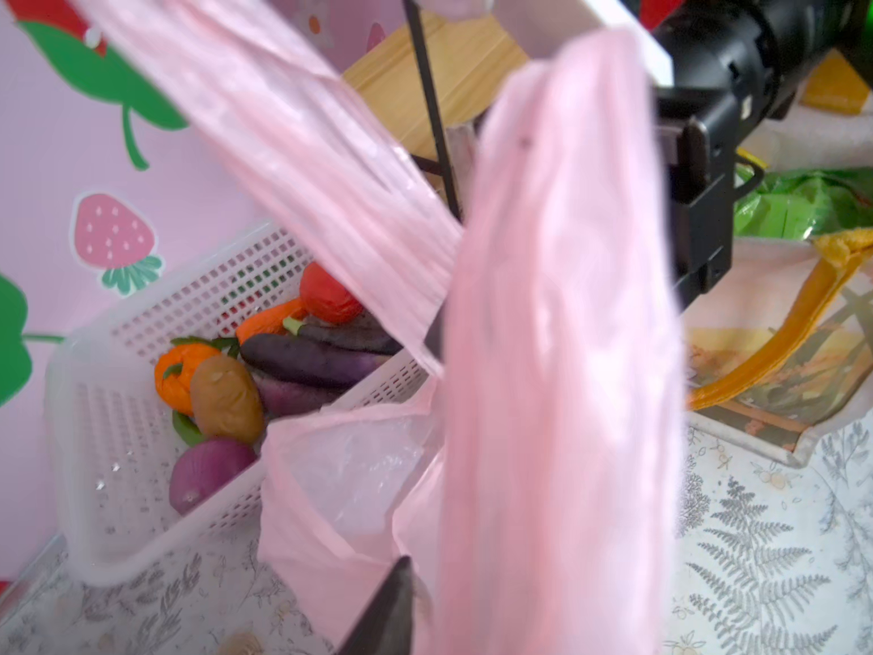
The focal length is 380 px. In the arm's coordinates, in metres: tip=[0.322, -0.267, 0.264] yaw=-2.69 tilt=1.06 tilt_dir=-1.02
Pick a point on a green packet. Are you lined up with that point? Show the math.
Green packet: at (804, 204)
Spot straight below the gripper: (541, 610)
Gap right in the picture ≈ 0.216 m
Gap up in the picture ≈ 0.228 m
Picture right, in the arm's axes = (cos(yaw), sin(yaw)) = (cos(-2.69), sin(-2.69)) = (-0.900, -0.436)
Picture up, in the arm's axes = (-sin(yaw), cos(yaw)) = (0.436, -0.900)
Move = gap right × picture right + gap up × picture up = 0.216 × (-0.900, -0.436) + 0.228 × (0.436, -0.900) = (-0.095, -0.299) m
Goal = tip + move = (0.322, -0.267) + (-0.095, -0.299) = (0.227, -0.566) m
Distance to move = √((-0.095)² + (-0.299)²) = 0.314 m
Lined up (within 0.02 m)? 0.314 ≥ 0.02, so no
